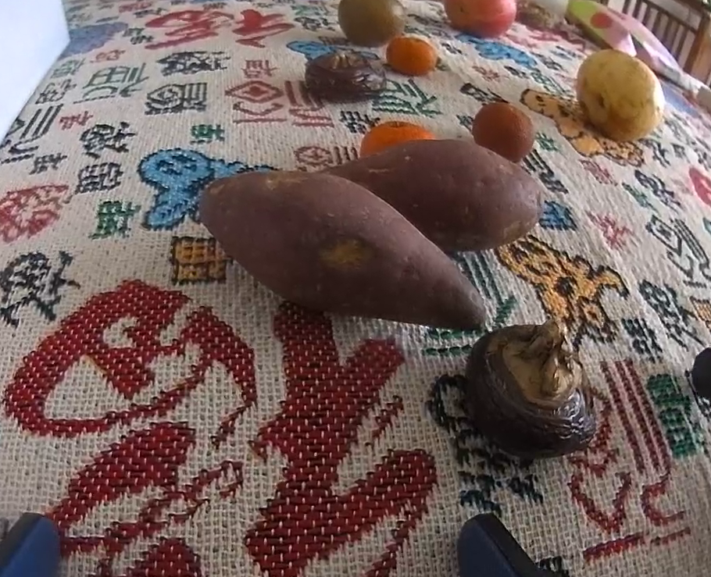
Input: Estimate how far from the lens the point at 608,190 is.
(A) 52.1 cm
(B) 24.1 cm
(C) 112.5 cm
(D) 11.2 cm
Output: B
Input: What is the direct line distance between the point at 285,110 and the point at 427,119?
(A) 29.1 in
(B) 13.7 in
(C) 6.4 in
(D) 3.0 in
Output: D
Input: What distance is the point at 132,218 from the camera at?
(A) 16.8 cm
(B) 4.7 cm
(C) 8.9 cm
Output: A
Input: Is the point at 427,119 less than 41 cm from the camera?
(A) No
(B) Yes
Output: B
